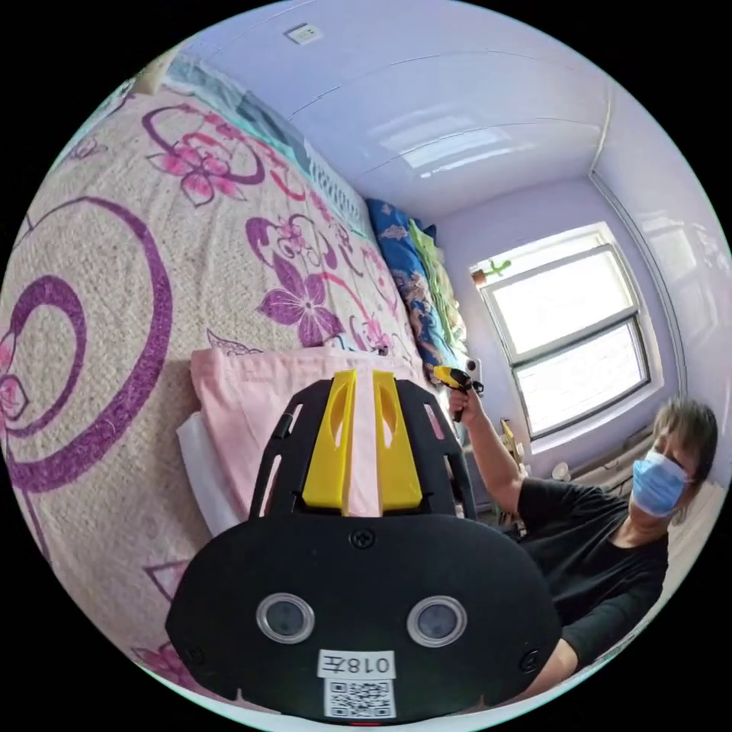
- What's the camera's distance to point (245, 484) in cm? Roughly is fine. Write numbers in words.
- Fifteen centimetres
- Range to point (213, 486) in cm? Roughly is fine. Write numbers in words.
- Thirteen centimetres
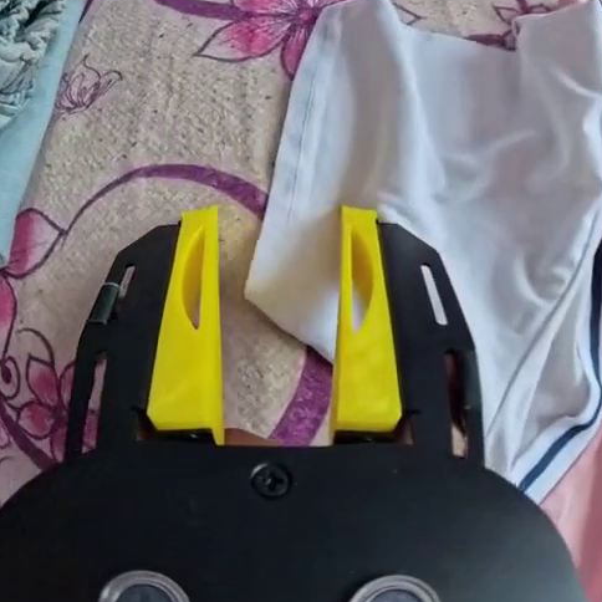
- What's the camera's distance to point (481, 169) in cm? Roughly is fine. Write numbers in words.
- Nineteen centimetres
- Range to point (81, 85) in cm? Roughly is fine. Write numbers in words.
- Twenty-two centimetres
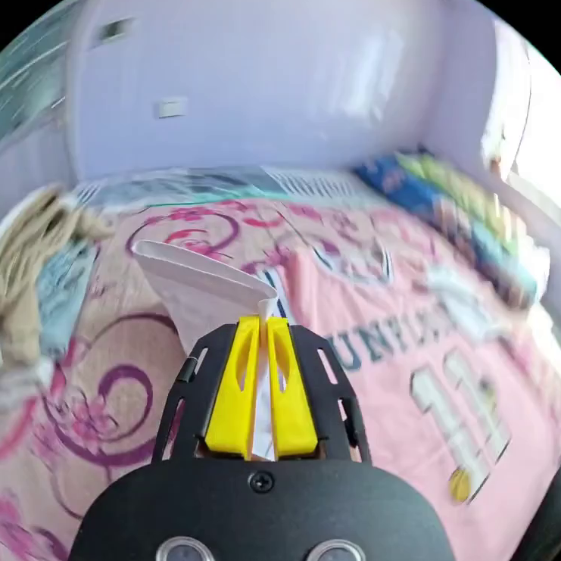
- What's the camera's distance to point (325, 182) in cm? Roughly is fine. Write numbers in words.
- One hundred sixteen centimetres
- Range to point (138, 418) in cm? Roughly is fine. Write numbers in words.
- Nineteen centimetres
